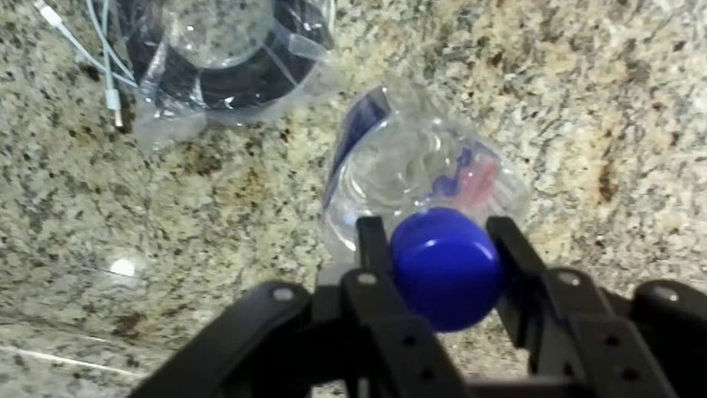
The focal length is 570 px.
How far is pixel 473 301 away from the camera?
0.485 ft

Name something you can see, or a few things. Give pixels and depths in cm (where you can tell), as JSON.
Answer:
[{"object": "thin white cable", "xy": [108, 64]}, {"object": "bagged black coil", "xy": [217, 90], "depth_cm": 36.9}]

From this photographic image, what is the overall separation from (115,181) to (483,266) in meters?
0.35

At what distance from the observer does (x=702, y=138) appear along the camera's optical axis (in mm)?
415

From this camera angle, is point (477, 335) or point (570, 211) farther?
point (477, 335)

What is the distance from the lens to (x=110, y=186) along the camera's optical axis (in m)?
0.42

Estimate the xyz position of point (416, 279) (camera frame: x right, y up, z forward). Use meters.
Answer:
(0.016, -0.021, 0.146)

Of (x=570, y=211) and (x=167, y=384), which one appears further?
(x=570, y=211)

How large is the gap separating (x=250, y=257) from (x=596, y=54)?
0.29 metres

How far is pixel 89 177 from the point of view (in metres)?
0.42

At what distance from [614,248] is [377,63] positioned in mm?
235

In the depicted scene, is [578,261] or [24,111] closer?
[24,111]

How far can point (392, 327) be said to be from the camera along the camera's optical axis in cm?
10.3

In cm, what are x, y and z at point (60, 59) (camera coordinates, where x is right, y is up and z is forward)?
(-20.2, 9.6, 38.7)

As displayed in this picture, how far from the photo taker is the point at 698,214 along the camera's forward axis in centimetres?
43.8

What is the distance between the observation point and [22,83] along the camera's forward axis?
0.39m

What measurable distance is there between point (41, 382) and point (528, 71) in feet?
1.24

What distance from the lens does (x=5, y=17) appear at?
0.38m
